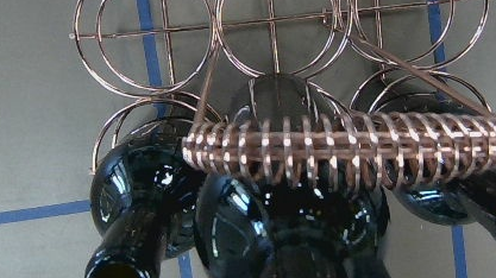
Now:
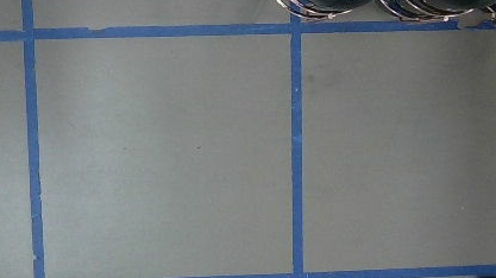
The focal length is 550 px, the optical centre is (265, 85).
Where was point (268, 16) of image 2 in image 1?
hidden
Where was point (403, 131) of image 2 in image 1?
out of view
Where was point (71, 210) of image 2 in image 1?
out of view
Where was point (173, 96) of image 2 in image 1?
out of view
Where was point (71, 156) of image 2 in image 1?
out of view
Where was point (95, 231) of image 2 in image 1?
out of view
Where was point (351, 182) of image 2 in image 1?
out of view
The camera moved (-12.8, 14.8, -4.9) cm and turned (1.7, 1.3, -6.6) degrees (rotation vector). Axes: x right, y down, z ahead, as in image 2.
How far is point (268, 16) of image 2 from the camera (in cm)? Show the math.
Same point in image 1: hidden, so can't triangulate
Depth ≈ 50.8 cm
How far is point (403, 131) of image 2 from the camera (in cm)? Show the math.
Same point in image 1: out of view, so can't triangulate
Depth ≈ 52.2 cm
